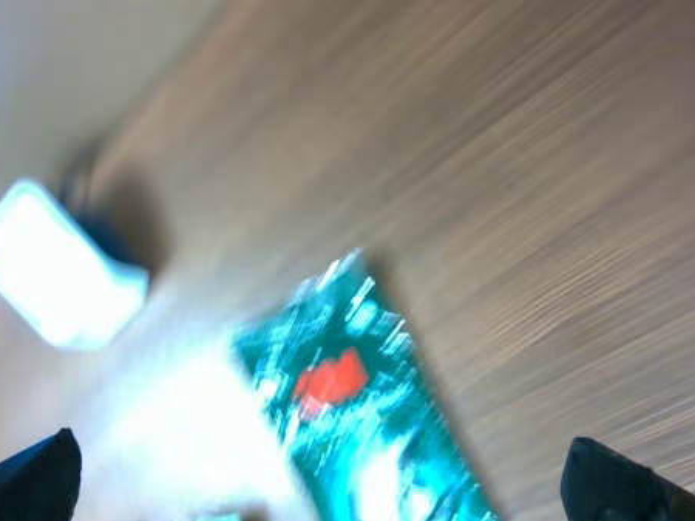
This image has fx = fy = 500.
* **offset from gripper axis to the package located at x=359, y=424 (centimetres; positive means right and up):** [2.8, -19.9]
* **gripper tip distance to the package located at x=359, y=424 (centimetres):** 31.4
